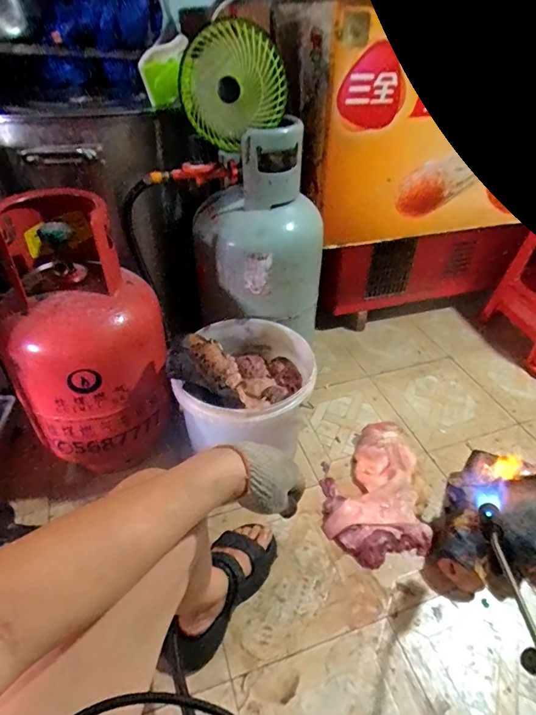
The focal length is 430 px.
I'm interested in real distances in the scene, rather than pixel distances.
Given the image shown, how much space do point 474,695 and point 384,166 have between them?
120.4cm

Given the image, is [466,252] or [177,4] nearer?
[466,252]

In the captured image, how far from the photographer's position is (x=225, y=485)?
1.287 ft

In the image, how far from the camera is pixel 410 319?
1.68 meters

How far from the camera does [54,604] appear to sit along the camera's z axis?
30.7 cm

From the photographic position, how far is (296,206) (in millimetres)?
1031

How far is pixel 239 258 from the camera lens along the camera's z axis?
1.00m

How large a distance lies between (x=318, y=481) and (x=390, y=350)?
0.64 m

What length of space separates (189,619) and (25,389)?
21.08 inches

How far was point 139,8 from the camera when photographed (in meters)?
1.61

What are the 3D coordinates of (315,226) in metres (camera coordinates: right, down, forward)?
(0.121, -0.331, 1.076)

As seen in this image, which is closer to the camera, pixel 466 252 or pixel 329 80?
pixel 329 80

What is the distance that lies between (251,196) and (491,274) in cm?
116.2

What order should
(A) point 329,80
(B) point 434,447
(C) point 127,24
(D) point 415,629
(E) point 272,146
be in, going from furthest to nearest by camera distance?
(C) point 127,24 → (B) point 434,447 → (A) point 329,80 → (E) point 272,146 → (D) point 415,629

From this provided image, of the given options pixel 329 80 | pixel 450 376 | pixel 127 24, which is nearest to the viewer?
pixel 329 80

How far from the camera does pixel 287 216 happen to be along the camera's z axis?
1.01 m

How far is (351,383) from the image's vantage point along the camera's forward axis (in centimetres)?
135.4

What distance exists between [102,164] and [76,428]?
663 millimetres

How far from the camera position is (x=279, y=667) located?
2.429 ft

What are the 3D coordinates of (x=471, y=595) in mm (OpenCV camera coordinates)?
(402, 471, 839)

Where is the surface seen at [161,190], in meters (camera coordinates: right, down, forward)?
(-0.259, -0.406, 1.035)

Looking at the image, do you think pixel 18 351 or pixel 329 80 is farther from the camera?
pixel 329 80

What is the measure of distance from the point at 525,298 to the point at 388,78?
908 mm
